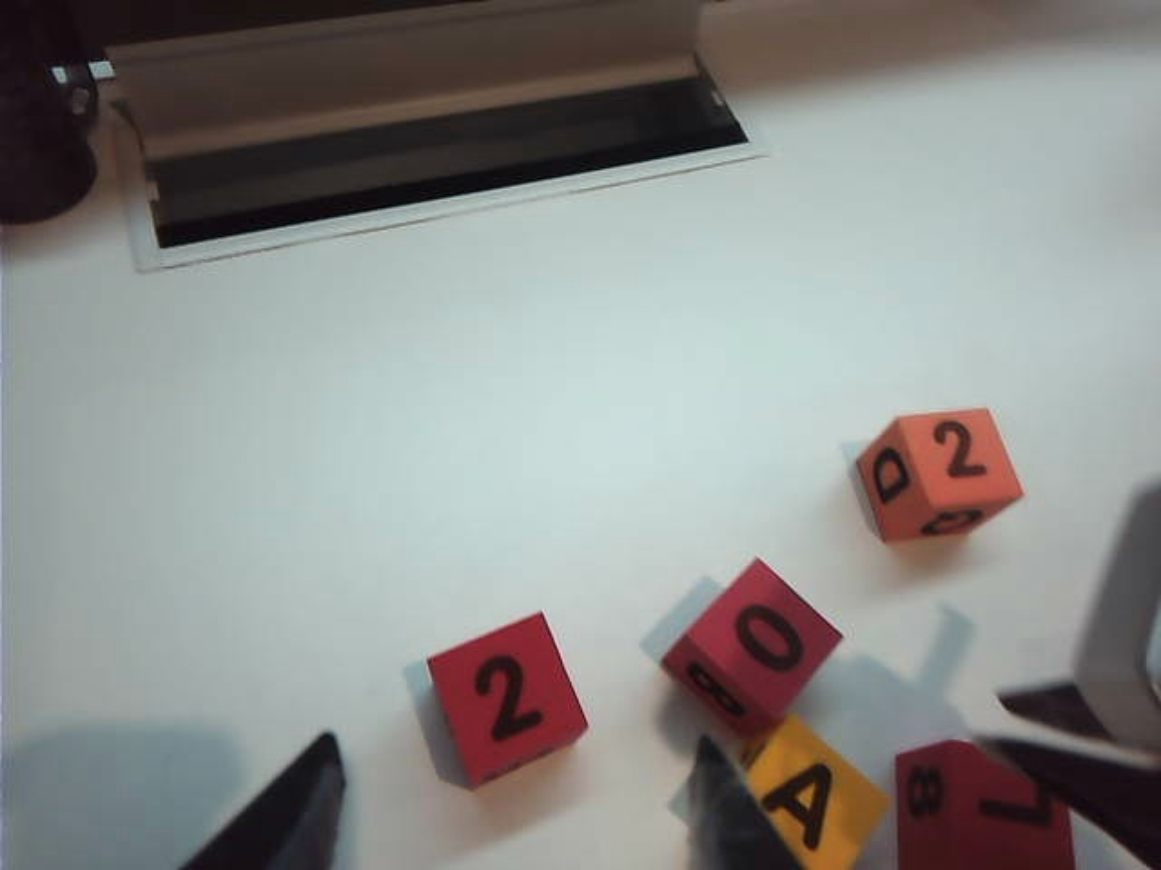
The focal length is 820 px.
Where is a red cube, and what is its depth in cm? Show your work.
Position in the image: (505, 693)
Edge pixels: (481, 637), (531, 760)
Span in pixels = sqrt((531 - 481)**2 + (760 - 637)**2) = 133 px
Physical span ~ 5.1 cm
Distance from the camera = focal length * physical span / span in pixels = 820 * 5.1 / 133 = 31.4 cm
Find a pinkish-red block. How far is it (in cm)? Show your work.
Position in the image: (759, 642)
Edge pixels: (707, 703), (802, 598)
Span in pixels = sqrt((802 - 707)**2 + (703 - 598)**2) = 142 px
Physical span ~ 6.5 cm
Distance from the camera = focal length * physical span / span in pixels = 820 * 6.5 / 142 = 37.5 cm
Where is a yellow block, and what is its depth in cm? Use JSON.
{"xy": [824, 807], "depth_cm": 32.4}
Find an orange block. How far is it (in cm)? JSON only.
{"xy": [936, 472], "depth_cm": 40.2}
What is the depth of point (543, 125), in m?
0.548
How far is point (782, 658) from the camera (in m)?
0.349
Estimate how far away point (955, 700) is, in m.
0.403
